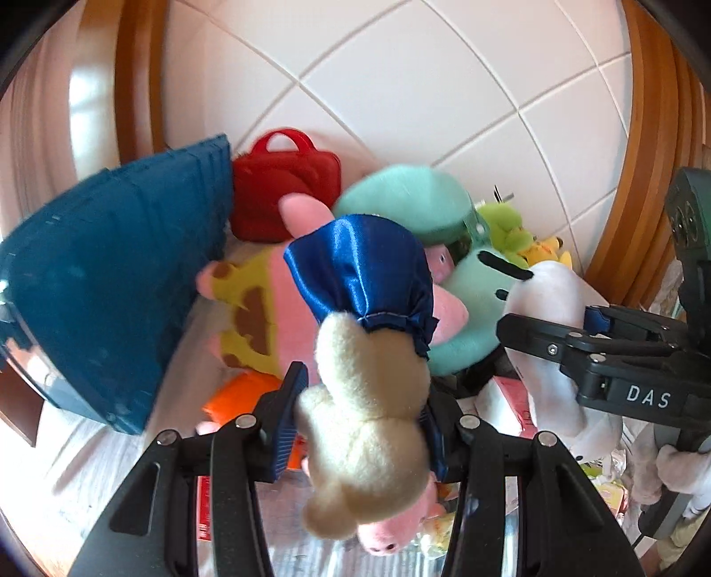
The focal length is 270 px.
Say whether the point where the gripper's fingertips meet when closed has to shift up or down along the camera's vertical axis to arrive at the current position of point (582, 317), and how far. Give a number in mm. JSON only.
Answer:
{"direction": "up", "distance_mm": 25}

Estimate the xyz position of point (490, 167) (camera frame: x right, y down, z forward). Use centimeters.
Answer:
(38.3, -37.5, 63.6)

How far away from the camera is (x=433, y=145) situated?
2.041ft

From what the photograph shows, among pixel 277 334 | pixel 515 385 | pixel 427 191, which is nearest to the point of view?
pixel 277 334

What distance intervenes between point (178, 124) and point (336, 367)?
926mm

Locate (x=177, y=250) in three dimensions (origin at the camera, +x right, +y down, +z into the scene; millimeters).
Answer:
(-252, -73, 325)

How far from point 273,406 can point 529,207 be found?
892mm

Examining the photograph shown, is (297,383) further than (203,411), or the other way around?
(203,411)

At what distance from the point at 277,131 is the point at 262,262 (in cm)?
48.9

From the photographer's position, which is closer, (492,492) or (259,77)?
(492,492)

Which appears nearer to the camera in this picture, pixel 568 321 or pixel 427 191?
pixel 568 321

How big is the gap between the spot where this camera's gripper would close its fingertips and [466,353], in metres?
0.21

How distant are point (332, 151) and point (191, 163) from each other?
0.41 m

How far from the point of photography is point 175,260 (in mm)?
319

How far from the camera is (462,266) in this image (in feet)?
1.05

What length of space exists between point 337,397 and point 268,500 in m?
0.27

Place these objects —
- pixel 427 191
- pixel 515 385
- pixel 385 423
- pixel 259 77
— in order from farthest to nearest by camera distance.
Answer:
pixel 259 77 > pixel 427 191 > pixel 515 385 > pixel 385 423

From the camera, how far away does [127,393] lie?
0.21 m

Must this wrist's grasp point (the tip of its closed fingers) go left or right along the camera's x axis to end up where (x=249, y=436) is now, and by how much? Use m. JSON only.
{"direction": "left", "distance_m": 0.031}

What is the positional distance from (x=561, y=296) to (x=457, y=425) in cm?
10.4

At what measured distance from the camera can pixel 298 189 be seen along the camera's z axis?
57.6 cm

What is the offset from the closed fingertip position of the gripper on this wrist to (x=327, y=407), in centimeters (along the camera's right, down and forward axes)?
(-0.9, 0.2, -4.2)

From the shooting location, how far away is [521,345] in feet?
0.39

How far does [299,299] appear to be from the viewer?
23.2 centimetres

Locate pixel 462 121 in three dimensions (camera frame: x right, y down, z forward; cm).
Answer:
(28.3, -47.3, 56.7)

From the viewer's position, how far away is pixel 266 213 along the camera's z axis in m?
0.61

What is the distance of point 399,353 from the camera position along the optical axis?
0.293 feet
